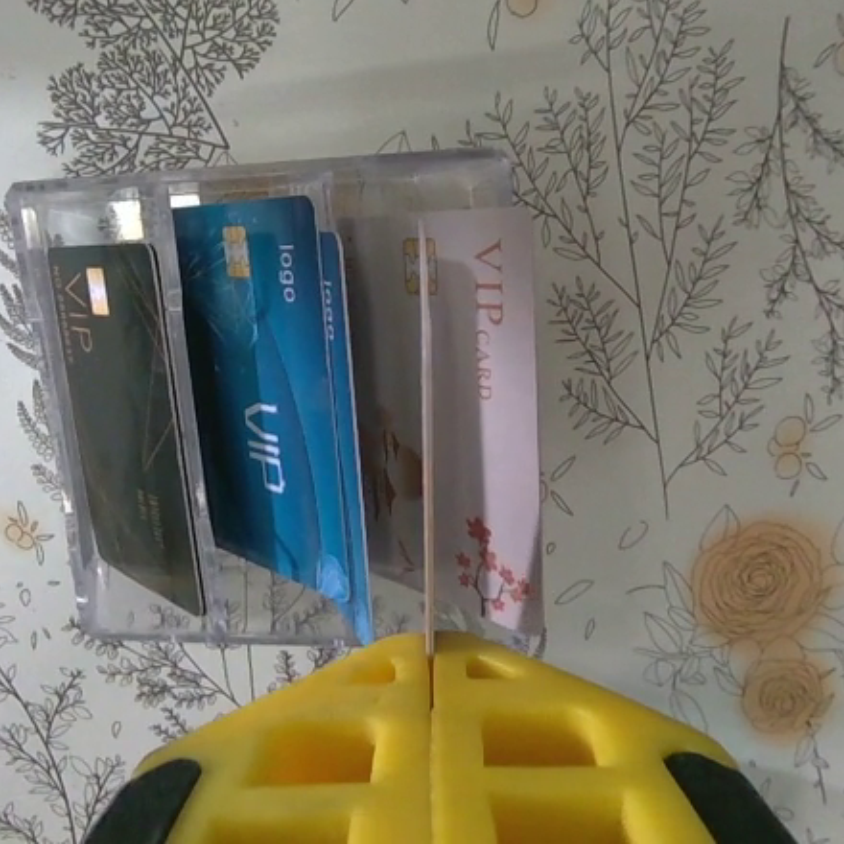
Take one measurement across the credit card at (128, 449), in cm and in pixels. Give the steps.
Physical span ≈ 8.3 cm
Edges: (100, 245), (147, 587)
Span in pixels = sqrt((147 - 100)^2 + (587 - 245)^2) = 345 px
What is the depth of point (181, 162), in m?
0.194
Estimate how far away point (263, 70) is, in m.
0.190
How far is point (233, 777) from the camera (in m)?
0.060
